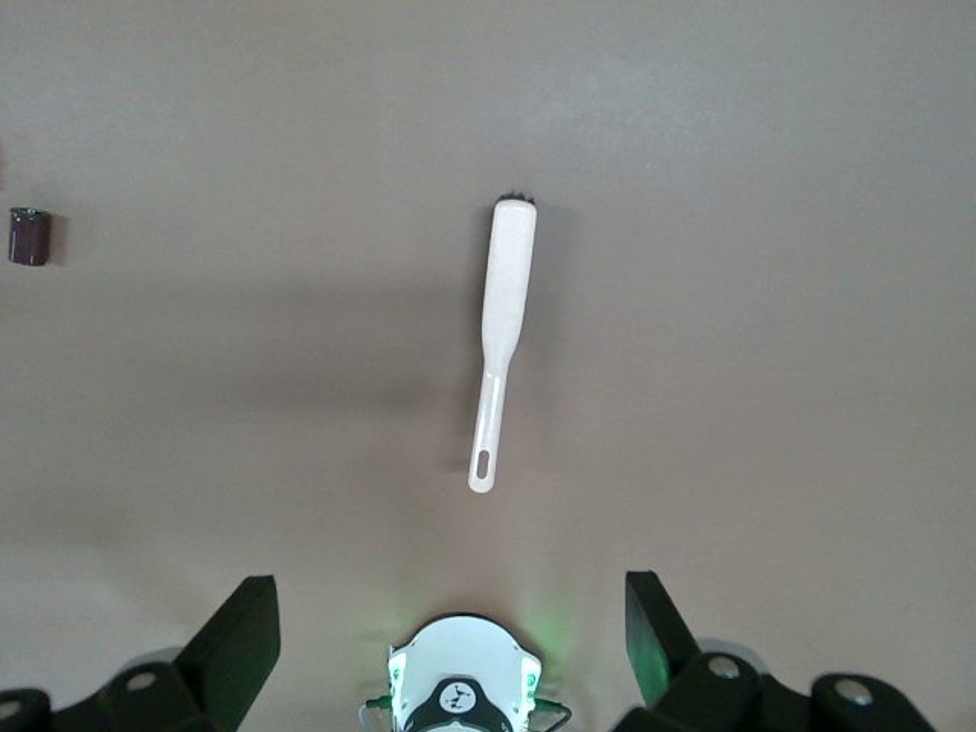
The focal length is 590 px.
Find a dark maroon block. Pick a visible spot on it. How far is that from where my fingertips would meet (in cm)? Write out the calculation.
Where the fingertips would meet: at (453, 583), depth ≈ 16.4 cm
Dark maroon block: at (28, 235), depth ≈ 58.0 cm
Forward = object depth − fingertip depth = 58.0 − 16.4 = 41.6 cm
Right of the fingertips ≈ -44.9 cm
Down from the fingertips ≈ -19.2 cm
Distance = √(forward² + right² + down²) = √(41.6² + (-44.9)² + (-19.2)²) = 64.1 cm
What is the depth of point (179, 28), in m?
0.531
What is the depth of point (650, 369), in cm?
61.7
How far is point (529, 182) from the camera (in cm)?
56.3
